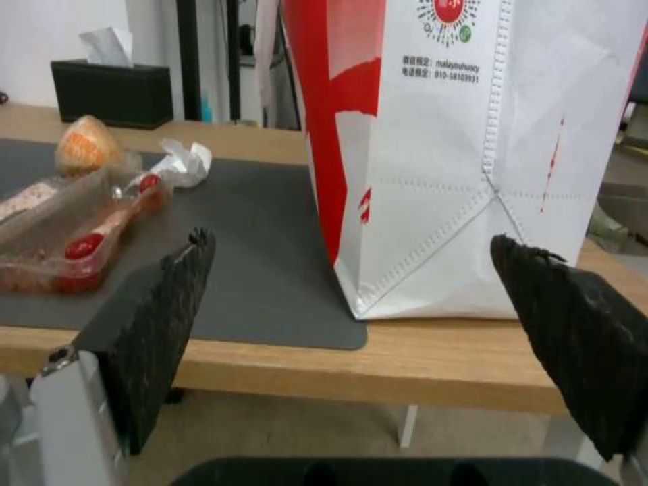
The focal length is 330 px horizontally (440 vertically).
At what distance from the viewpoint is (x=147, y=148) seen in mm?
611

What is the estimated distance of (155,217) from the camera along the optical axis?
0.40 metres

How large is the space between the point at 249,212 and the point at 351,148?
0.674 ft

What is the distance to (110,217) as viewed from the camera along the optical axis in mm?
372

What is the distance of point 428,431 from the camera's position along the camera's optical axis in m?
1.14

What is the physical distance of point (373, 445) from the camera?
3.670 feet

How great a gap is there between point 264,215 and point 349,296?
18.0 centimetres

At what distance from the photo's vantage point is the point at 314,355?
26.1 centimetres

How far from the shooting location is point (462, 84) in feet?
0.82

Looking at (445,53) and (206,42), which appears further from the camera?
(206,42)

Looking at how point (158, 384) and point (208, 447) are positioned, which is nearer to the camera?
point (158, 384)

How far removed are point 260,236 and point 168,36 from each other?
0.84 metres

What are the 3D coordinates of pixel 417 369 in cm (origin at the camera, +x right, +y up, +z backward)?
(7.5, -7.6, -26.3)

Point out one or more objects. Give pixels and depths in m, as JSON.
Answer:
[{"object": "bag", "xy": [473, 156], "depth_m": 0.265}]

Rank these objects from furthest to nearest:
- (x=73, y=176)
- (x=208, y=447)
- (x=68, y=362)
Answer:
1. (x=208, y=447)
2. (x=73, y=176)
3. (x=68, y=362)

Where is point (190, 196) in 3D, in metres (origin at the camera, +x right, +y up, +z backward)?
(-0.187, 0.050, -0.455)

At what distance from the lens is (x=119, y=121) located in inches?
28.42

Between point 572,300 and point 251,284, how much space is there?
10.53 inches
